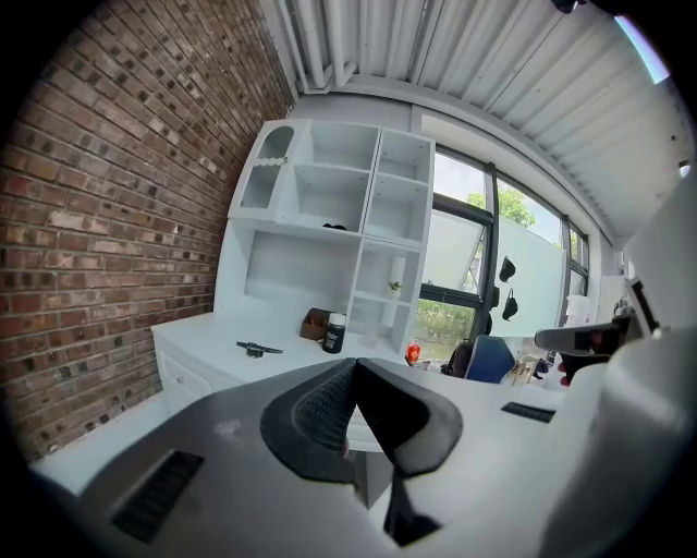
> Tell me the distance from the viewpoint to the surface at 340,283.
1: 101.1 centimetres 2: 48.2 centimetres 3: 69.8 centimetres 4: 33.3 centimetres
1
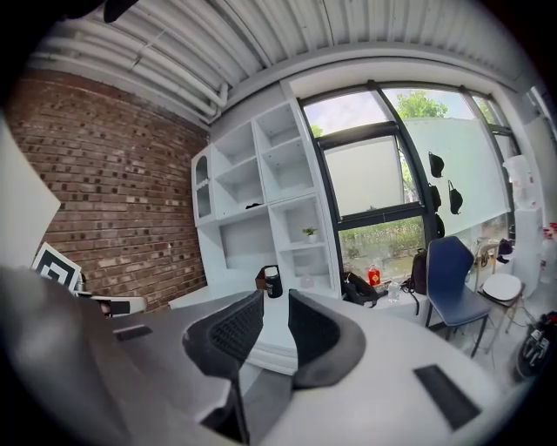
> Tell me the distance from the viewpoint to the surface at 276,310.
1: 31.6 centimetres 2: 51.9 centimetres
2
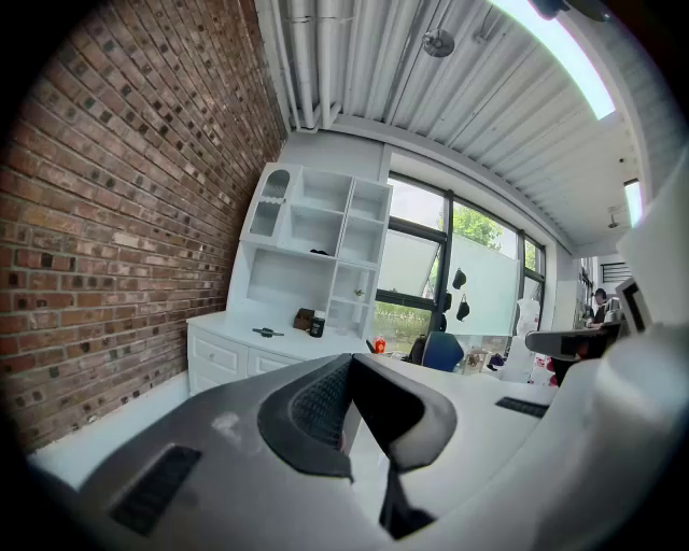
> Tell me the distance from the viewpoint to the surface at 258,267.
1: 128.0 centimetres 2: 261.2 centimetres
1
